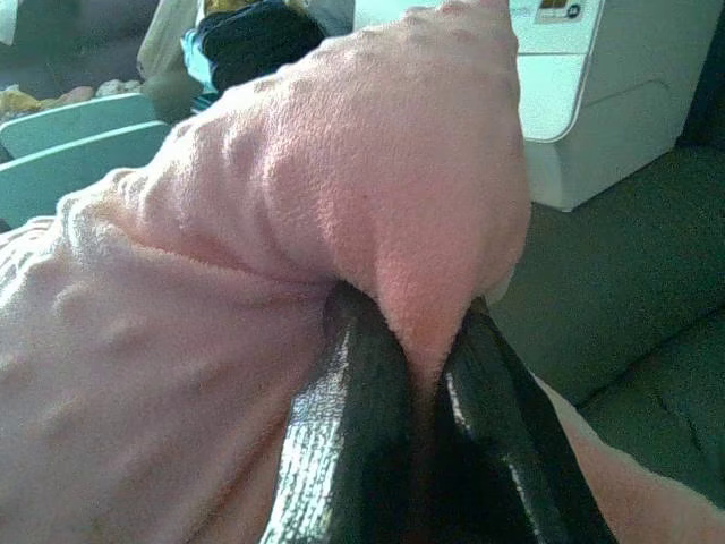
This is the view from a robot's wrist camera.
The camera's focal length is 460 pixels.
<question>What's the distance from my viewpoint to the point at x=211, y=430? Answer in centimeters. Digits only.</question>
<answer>9.1</answer>
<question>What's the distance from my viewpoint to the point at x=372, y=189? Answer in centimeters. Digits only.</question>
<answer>7.5</answer>
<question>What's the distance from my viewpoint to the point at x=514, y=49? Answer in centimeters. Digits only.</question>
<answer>15.0</answer>
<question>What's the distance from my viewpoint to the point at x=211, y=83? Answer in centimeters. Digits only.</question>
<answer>81.3</answer>
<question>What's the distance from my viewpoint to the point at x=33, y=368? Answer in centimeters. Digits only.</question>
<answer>9.9</answer>
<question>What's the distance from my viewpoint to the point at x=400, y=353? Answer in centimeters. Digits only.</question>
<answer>6.5</answer>
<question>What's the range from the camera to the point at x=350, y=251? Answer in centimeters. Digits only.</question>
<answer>7.5</answer>
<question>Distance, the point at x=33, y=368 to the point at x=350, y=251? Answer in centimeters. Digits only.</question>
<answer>7.9</answer>
